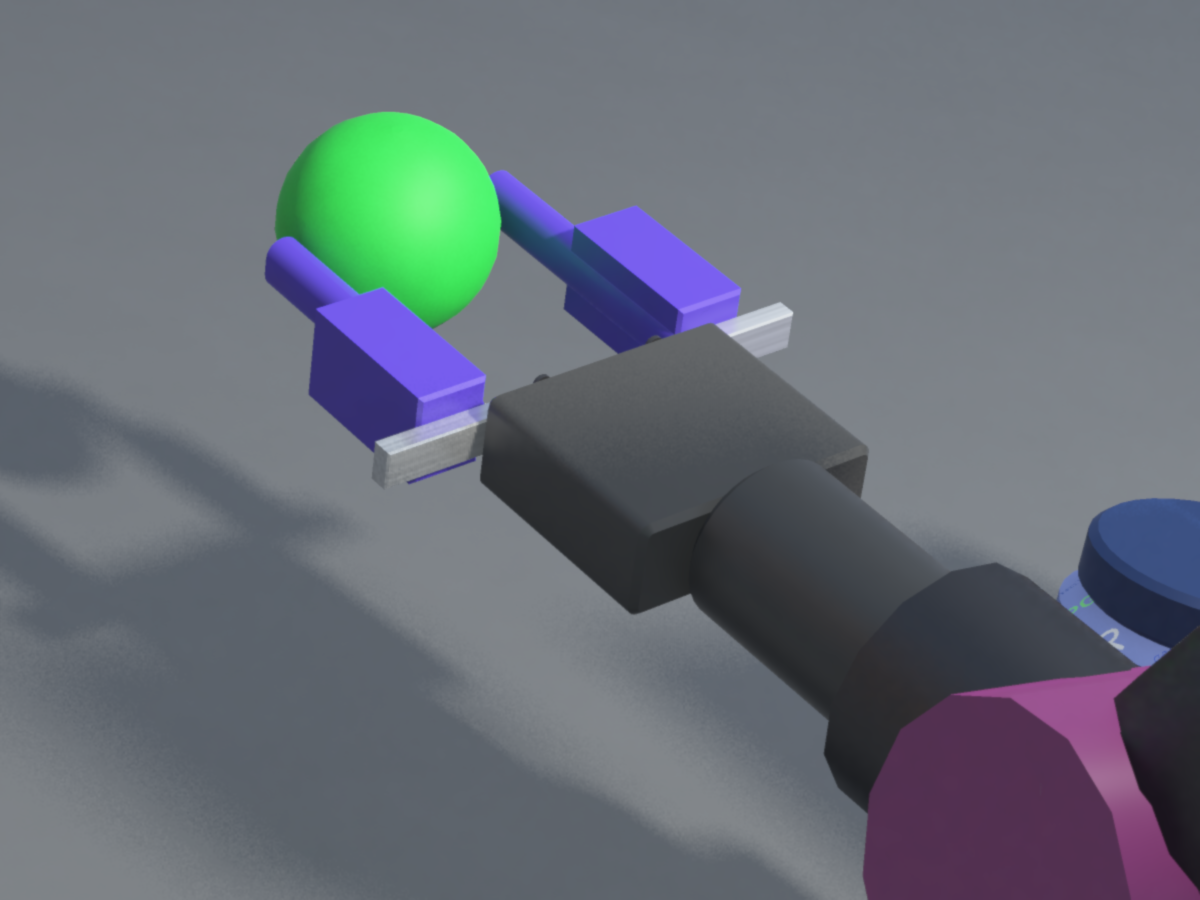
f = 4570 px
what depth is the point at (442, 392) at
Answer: approx. 1073 mm
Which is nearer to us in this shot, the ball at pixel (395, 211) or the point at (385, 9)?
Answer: the ball at pixel (395, 211)
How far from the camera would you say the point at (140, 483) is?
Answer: approx. 1285 mm
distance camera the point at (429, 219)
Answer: approx. 1125 mm
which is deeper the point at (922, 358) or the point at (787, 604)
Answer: the point at (922, 358)
